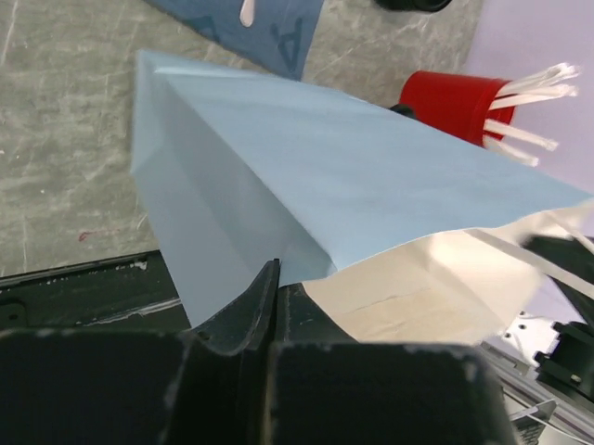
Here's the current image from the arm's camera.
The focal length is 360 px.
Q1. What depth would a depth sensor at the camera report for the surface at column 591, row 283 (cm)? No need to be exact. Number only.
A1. 23

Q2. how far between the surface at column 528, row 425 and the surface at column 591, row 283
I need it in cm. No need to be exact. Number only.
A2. 57

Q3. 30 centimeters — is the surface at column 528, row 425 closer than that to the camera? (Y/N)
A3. N.

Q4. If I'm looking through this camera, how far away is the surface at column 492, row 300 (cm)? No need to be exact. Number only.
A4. 27

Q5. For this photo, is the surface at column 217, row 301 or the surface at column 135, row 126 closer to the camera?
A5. surface at column 217, row 301

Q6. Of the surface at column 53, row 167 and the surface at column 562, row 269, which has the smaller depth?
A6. surface at column 562, row 269

